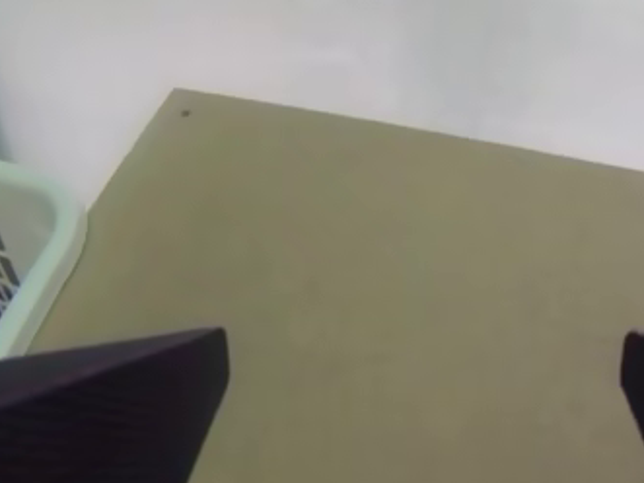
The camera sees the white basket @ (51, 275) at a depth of 38.0 cm.
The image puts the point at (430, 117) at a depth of 59.5 cm.
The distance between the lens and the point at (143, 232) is 41.4 cm.
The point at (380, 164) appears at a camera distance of 44.4 cm.
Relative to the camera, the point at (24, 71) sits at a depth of 73.6 cm.
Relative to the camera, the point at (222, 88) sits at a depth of 64.8 cm.
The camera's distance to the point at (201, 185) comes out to 43.9 cm.
